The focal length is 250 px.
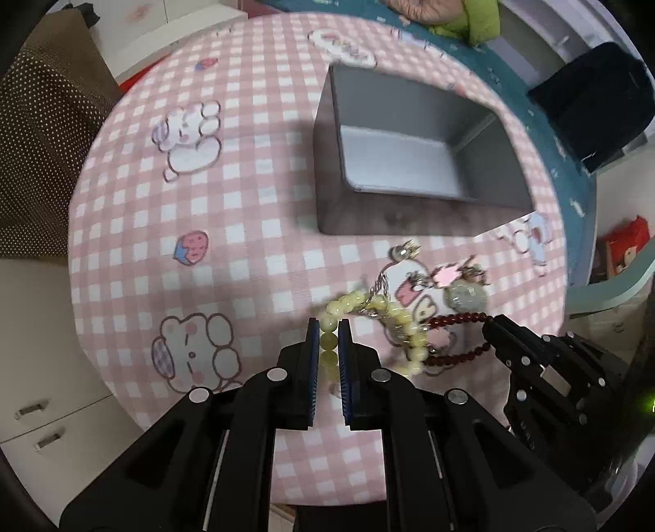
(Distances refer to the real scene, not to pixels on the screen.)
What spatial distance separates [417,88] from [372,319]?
164mm

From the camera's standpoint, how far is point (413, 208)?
12.4 centimetres

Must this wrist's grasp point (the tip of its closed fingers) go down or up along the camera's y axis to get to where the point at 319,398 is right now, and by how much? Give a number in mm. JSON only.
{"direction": "down", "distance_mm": 53}

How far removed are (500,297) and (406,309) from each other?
4.11 inches

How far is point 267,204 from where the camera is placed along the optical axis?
16.2 centimetres

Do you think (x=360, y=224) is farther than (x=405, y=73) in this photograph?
No

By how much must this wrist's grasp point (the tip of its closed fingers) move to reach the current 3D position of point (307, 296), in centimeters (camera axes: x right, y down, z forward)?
(-1.3, -1.4, 2.6)

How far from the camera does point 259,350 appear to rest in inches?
5.70

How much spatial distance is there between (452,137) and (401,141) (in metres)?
0.05

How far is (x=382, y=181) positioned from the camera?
0.587 feet

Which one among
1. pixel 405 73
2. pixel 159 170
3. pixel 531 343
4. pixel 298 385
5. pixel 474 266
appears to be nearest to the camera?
pixel 298 385

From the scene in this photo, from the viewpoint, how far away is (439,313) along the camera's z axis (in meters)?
0.17

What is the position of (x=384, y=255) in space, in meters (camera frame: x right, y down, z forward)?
(0.039, -0.006, 0.172)

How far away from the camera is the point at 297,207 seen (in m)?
0.17

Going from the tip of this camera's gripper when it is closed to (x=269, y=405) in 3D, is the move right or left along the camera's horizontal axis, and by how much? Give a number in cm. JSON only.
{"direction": "left", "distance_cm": 1.7}

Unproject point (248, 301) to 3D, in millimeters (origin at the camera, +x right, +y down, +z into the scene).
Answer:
(-49, 23, 149)

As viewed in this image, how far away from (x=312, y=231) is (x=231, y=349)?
0.09m

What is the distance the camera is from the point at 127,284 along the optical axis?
133mm

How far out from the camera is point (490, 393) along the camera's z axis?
17.0cm

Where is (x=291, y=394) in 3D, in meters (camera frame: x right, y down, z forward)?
(-0.012, 0.043, 0.073)

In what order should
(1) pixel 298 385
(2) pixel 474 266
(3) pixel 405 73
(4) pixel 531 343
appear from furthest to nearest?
1. (3) pixel 405 73
2. (2) pixel 474 266
3. (4) pixel 531 343
4. (1) pixel 298 385

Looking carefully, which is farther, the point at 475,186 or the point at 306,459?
the point at 475,186

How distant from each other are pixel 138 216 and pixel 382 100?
19.6cm

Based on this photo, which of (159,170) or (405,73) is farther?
(405,73)

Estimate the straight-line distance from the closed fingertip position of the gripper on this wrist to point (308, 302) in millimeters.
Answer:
30

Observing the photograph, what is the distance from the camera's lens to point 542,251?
0.21 meters

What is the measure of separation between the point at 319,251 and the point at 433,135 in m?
0.15
